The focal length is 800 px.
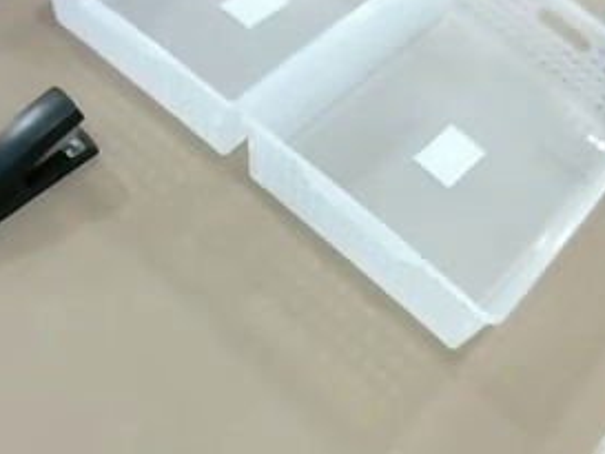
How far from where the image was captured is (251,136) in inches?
20.70

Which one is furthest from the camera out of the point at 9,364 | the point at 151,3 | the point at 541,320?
the point at 151,3

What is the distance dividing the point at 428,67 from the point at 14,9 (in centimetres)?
34.8

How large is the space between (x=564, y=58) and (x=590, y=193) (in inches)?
6.32

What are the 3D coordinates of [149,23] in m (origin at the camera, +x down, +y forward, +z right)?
(-0.169, 0.637, -0.122)

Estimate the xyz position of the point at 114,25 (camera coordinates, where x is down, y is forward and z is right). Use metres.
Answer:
(-0.143, 0.542, -0.129)

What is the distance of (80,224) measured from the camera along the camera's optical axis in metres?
0.541

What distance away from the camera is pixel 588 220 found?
0.614 m

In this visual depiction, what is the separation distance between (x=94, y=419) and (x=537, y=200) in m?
0.368

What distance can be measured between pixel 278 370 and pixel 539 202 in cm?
25.0

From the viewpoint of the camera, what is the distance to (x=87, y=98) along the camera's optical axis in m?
0.595

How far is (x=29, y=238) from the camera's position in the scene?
0.529 metres

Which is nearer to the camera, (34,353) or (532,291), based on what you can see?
(34,353)

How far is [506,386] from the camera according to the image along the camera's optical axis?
0.532 metres

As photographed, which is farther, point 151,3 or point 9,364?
point 151,3

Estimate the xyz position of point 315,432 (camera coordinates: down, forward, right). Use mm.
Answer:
(129, 495, 10)

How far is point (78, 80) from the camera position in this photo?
0.601 metres

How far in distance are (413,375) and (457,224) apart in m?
0.125

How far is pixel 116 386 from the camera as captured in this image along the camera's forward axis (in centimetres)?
48.9

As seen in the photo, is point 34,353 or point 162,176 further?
point 162,176

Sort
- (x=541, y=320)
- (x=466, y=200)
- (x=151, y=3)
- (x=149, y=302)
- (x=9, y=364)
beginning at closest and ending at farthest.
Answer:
1. (x=9, y=364)
2. (x=149, y=302)
3. (x=541, y=320)
4. (x=466, y=200)
5. (x=151, y=3)

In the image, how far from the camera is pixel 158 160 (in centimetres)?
57.6

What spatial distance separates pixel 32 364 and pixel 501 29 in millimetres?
473
